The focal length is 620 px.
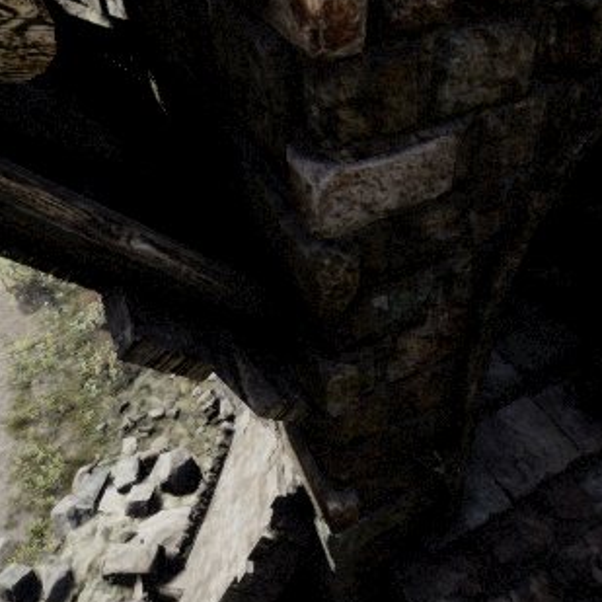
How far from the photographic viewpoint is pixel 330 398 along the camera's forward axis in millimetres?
3377

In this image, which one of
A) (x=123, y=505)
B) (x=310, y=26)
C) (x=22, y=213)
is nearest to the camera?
(x=310, y=26)

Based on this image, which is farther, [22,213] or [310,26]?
[22,213]

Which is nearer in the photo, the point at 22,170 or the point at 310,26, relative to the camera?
the point at 310,26

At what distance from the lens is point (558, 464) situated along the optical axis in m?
5.69

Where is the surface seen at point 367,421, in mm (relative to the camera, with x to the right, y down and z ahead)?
(387, 647, 3752)

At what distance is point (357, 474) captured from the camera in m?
4.12

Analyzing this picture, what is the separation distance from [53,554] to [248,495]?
97.1 inches

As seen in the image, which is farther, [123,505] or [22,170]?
[123,505]

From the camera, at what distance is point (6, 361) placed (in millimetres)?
8673

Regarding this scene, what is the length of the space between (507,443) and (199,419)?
3.68 metres

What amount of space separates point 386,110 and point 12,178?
4.68 ft

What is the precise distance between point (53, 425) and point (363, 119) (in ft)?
22.0

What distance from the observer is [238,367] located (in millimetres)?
3079

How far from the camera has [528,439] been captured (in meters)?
5.86

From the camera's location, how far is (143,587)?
617 cm

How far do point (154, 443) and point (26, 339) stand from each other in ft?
8.55

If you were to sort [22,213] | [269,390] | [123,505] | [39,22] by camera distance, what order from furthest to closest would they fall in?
[123,505] > [269,390] > [22,213] > [39,22]

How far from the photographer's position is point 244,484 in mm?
5715

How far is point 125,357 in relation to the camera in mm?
2648

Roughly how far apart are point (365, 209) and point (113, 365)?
6.73 meters

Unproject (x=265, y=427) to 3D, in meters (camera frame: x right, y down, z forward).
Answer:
(-0.29, 1.02, 5.73)

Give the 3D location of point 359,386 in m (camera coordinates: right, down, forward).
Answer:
(0.32, 0.42, 3.45)
